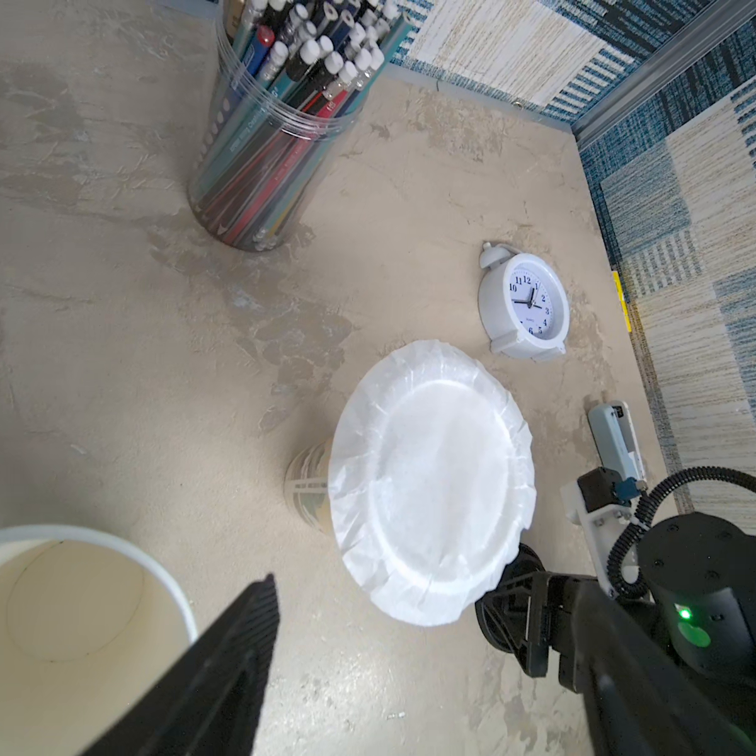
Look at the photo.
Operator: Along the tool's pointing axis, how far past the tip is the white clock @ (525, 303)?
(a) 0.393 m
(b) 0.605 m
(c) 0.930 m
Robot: a
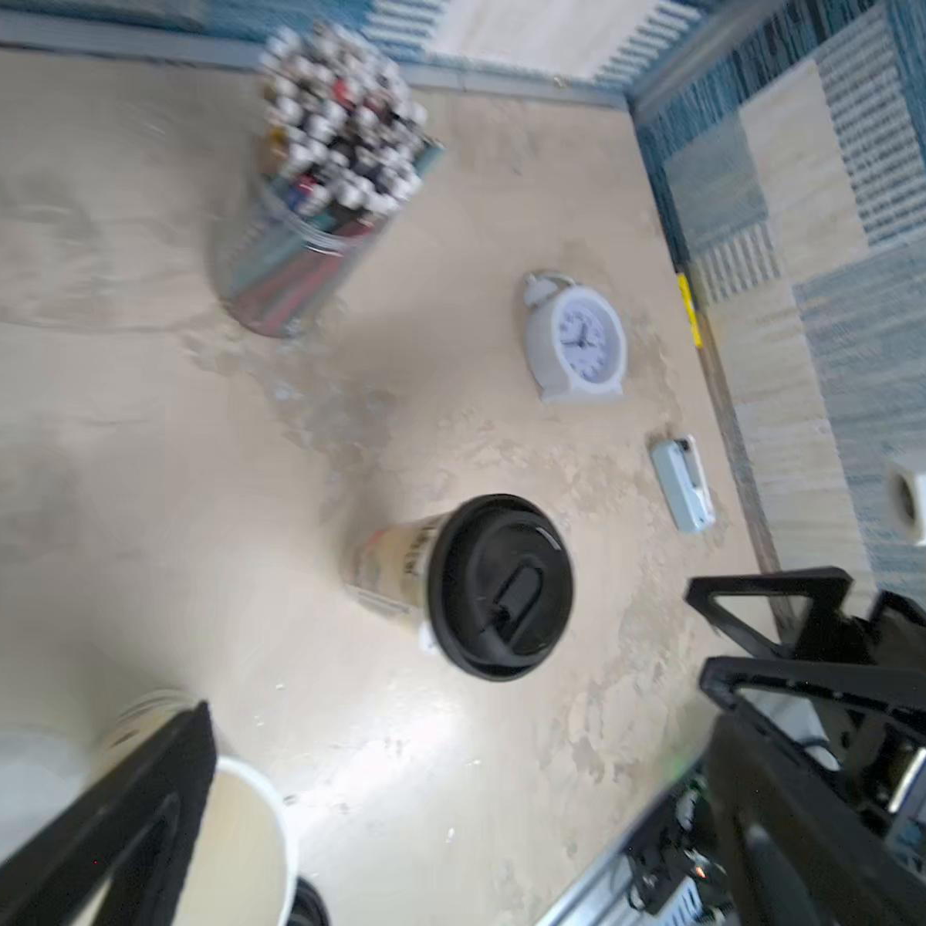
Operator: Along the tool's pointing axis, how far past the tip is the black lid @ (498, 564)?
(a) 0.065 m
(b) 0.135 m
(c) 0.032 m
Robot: b
